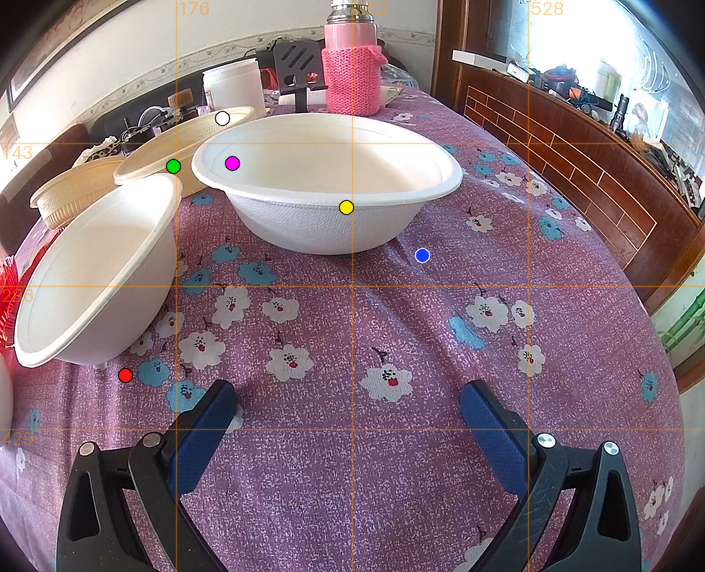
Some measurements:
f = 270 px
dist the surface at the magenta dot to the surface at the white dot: 142 millimetres.
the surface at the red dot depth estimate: 113 millimetres.
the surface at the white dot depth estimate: 213 millimetres.
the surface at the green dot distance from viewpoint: 144 millimetres.
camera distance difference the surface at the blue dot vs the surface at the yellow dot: 67 millimetres.
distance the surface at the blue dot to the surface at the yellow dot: 82 millimetres.
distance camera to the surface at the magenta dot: 142 millimetres.
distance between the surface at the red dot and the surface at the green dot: 143 millimetres.
